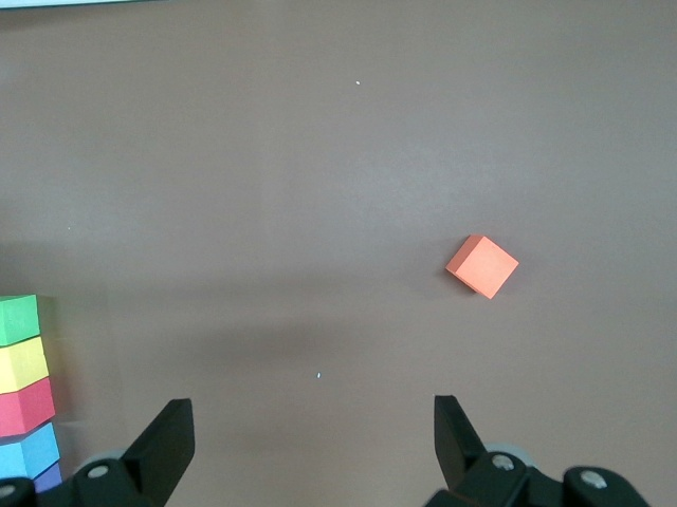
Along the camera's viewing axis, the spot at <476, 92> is 57 cm out.
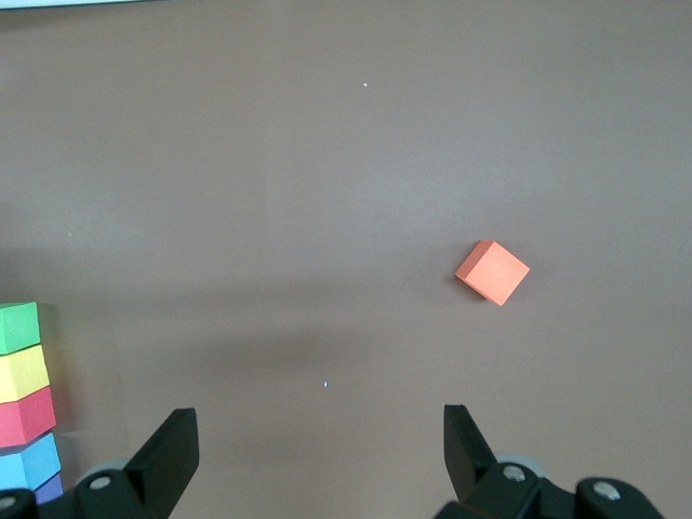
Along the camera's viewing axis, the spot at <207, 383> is 61 cm out.
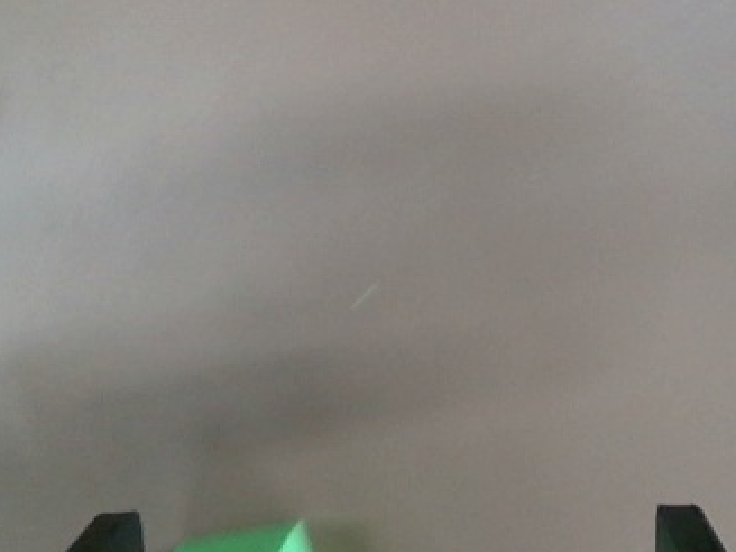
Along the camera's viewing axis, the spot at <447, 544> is 39 cm out.
